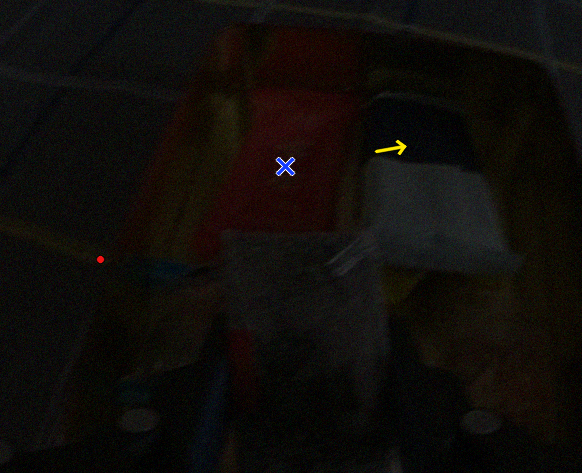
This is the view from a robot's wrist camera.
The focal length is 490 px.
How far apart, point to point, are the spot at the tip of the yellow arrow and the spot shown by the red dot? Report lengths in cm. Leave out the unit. 15.0
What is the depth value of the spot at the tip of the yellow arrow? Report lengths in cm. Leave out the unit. 21.0
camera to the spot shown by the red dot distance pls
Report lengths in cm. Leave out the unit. 21.9
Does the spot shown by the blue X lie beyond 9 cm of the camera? Yep
